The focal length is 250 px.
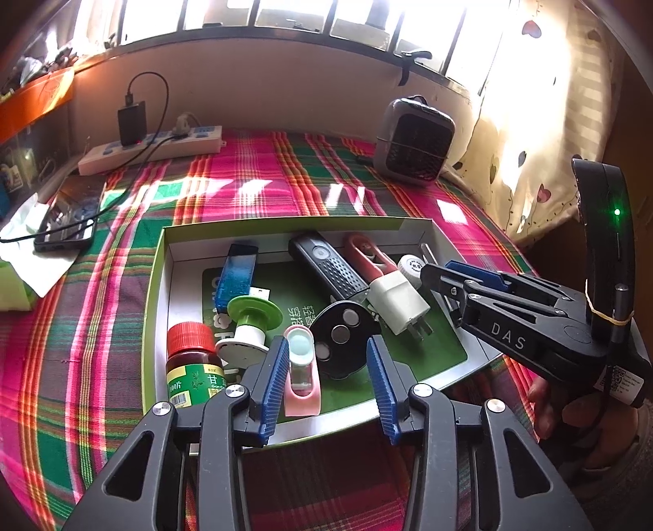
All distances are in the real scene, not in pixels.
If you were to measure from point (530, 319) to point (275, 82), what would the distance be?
0.505 m

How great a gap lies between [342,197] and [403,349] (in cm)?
19.2

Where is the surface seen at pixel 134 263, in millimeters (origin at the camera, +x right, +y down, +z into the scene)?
(-158, -12, 164)

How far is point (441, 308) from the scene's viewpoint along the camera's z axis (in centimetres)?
20.5

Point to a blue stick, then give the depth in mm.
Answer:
(237,274), 161 mm

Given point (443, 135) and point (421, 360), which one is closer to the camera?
point (421, 360)

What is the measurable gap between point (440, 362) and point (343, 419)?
0.086 m

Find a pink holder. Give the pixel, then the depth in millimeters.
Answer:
(302, 370), 123 millimeters

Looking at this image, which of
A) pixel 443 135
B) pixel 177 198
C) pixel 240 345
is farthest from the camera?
pixel 443 135

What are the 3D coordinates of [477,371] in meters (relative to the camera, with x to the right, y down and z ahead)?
(0.122, 0.075, 0.166)

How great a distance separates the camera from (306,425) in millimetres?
123

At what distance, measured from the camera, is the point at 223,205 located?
0.766 ft

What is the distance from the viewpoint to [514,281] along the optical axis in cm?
15.3

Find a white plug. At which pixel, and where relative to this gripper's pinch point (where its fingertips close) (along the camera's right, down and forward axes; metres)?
(398, 298), offset (0.051, -0.020, 0.041)

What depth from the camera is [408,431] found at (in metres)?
0.064

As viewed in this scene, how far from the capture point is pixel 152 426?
0.178 ft

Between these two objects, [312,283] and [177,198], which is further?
[177,198]

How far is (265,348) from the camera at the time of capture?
0.377 ft

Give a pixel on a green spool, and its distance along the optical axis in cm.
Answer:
(253, 323), 13.1 cm

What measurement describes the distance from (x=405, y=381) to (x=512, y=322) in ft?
0.190

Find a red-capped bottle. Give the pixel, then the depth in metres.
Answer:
(190, 360), 0.102 metres

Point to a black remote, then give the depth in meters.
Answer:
(327, 270), 0.172 meters

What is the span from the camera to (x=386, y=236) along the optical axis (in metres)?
0.226
